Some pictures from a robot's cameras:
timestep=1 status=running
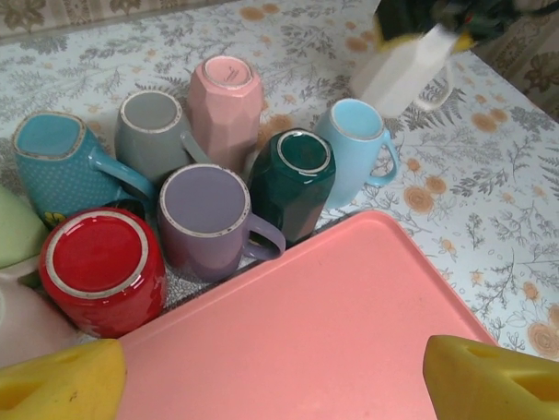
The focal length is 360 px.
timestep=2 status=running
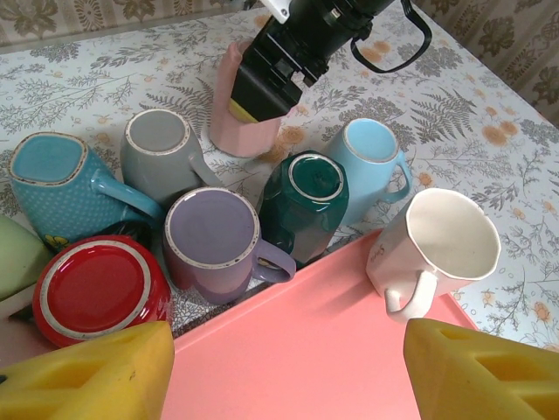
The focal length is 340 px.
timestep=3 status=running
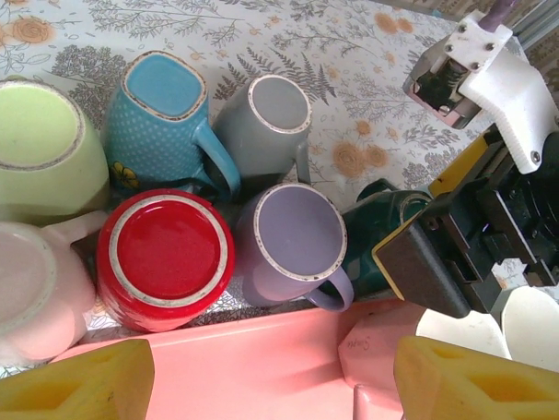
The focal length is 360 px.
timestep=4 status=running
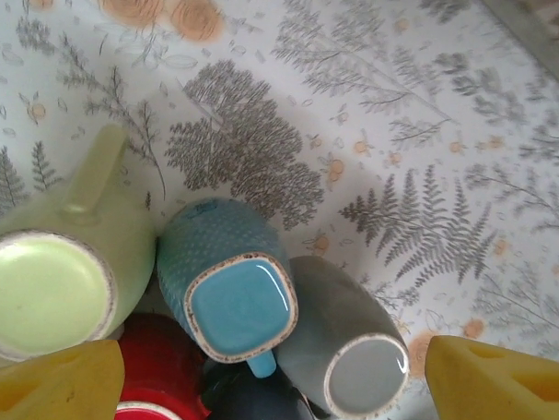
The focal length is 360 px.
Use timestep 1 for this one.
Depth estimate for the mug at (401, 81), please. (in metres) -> ~0.405 meters.
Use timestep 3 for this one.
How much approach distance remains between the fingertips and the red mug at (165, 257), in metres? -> ~0.113 meters.
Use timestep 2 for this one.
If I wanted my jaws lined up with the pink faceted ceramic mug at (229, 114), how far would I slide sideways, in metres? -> 0.058 meters to the left.
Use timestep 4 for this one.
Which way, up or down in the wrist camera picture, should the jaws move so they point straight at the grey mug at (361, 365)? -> Down.
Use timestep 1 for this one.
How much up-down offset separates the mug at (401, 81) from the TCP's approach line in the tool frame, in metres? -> 0.038 meters up.
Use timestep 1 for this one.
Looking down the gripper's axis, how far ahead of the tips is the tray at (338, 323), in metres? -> ~0.202 meters.
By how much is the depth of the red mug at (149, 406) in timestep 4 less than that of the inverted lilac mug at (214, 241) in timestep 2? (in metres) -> 0.085 meters.
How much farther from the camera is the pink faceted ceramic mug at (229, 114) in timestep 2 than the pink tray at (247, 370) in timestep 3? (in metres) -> 0.066 meters.
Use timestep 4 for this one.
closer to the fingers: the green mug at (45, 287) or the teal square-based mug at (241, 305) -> The teal square-based mug.
